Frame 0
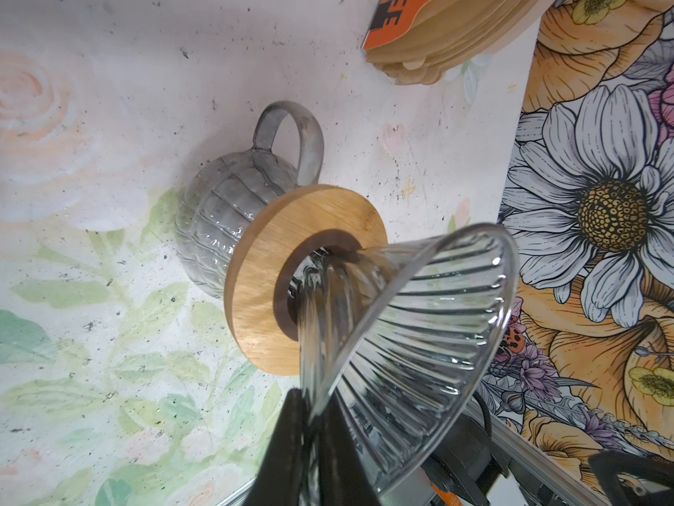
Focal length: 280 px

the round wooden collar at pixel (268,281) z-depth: 13 cm
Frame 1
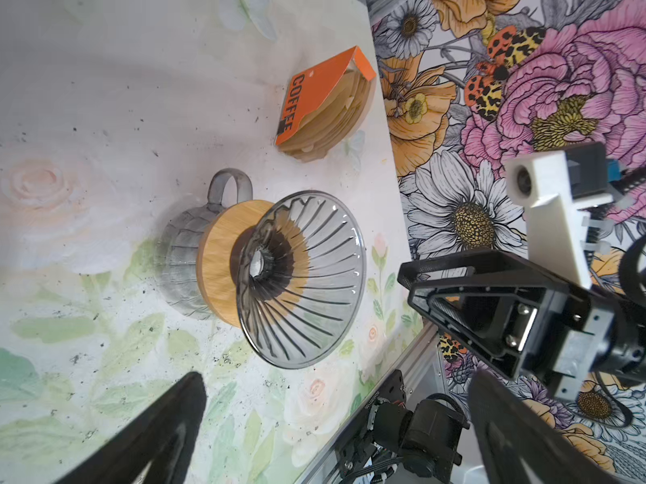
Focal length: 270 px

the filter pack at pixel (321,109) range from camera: 35 cm
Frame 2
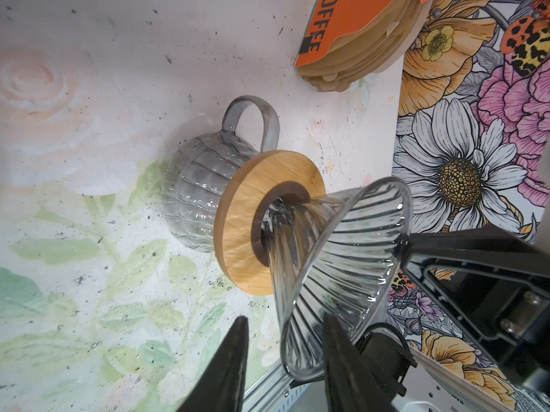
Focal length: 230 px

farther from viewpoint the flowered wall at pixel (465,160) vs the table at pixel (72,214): The flowered wall
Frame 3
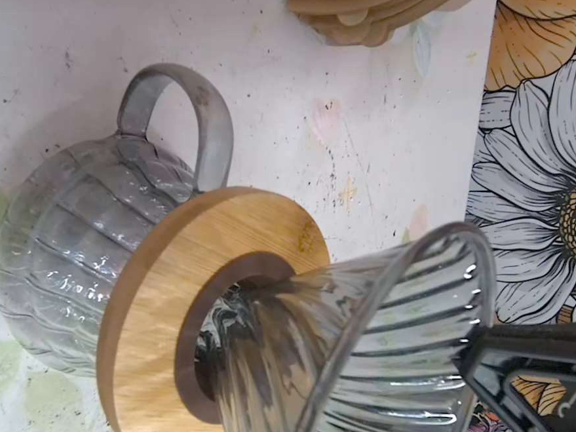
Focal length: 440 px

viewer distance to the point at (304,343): 10 cm
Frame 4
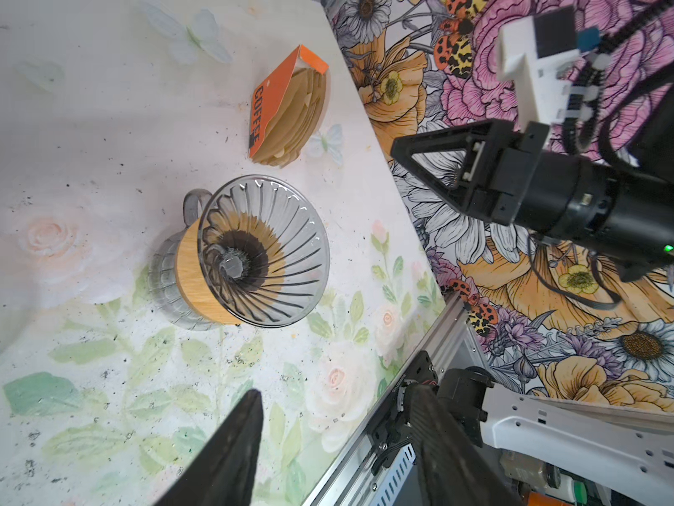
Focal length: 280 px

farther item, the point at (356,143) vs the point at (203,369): The point at (356,143)
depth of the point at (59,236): 27 cm
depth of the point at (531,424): 36 cm
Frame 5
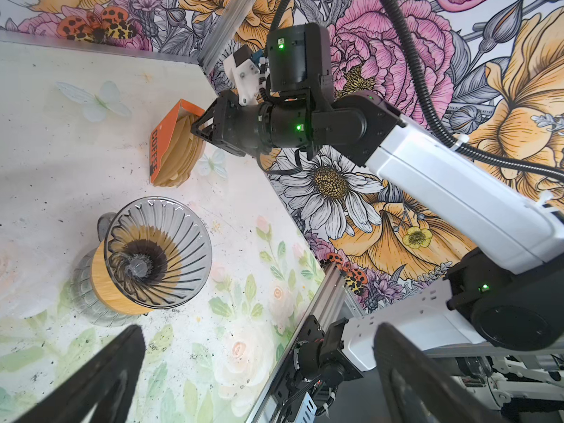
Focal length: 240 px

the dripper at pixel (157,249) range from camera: 28 cm
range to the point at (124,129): 43 cm
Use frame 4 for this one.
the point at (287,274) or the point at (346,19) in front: The point at (287,274)
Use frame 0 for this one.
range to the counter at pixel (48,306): 16 cm
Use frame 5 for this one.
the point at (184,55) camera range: 67 cm
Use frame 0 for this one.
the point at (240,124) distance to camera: 20 cm
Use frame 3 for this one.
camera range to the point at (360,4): 28 cm
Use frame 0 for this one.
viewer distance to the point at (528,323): 61 cm
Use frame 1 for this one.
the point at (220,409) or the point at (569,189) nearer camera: The point at (569,189)
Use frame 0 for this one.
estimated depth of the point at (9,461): 17 cm
